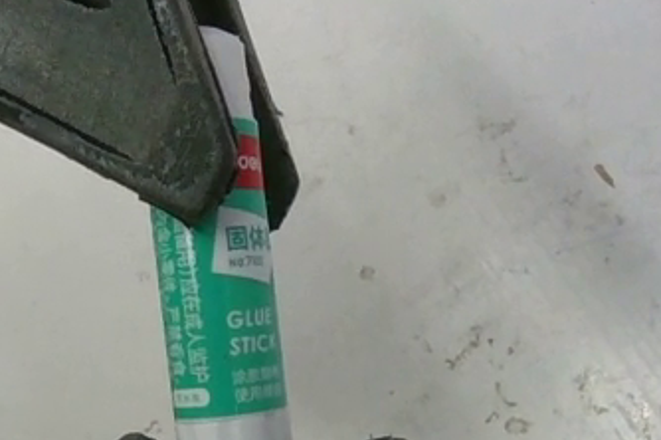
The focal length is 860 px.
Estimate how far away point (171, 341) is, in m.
0.140
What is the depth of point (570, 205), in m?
0.364
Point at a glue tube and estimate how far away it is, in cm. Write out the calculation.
Location: (212, 254)
Endpoints: (158, 267), (270, 255)
Span in pixels = √((270 − 158)² + (267 − 255)²) = 113 px
Real span ≈ 1.8 cm
Distance from the camera = focal length × real span ÷ span in pixels = 860 × 1.8 ÷ 113 = 13.7 cm
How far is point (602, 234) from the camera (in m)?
0.354
